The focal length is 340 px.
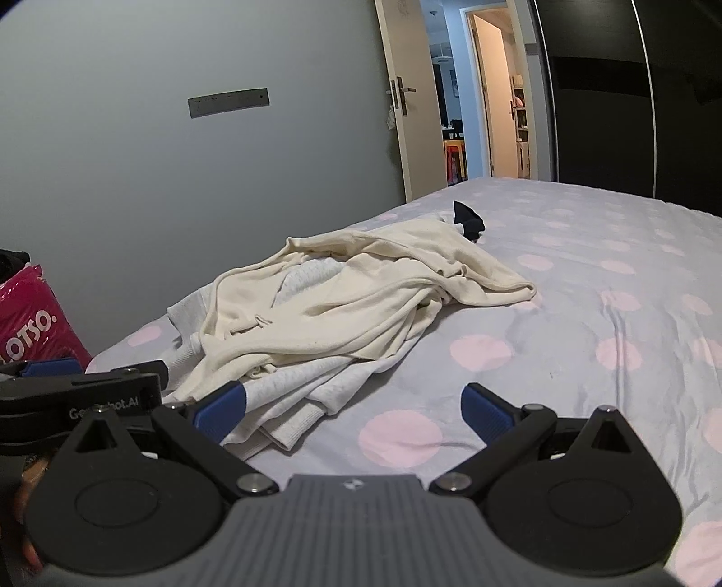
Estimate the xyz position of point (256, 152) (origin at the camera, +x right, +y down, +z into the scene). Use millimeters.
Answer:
(-500, -752, 1508)

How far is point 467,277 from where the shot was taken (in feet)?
1.555

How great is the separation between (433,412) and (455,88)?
4106 mm

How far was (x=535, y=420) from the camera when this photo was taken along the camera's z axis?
80mm

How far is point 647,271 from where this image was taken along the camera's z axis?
41.8cm

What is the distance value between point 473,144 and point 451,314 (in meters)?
3.651

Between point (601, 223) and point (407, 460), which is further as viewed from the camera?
point (601, 223)

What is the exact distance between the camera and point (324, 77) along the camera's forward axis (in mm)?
1659

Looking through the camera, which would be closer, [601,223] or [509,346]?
[509,346]

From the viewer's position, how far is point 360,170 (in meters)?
1.980

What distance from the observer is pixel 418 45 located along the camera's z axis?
2.051 m

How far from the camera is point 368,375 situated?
1.124 ft

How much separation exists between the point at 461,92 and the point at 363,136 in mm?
2060

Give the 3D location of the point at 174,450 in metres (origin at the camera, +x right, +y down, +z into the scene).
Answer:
(-0.046, 0.036, 0.070)

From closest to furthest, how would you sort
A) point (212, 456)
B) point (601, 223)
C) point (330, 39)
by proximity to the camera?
point (212, 456) < point (601, 223) < point (330, 39)

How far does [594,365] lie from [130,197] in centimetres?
155.7

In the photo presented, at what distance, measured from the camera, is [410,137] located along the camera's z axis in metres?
2.026

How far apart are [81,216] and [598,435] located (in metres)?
1.554

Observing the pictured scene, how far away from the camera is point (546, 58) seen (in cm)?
162.3

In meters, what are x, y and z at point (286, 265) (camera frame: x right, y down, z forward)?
(-0.124, -0.068, 0.580)

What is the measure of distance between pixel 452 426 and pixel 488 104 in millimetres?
3940

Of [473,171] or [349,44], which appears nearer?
[349,44]

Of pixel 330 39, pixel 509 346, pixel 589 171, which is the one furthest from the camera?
pixel 589 171
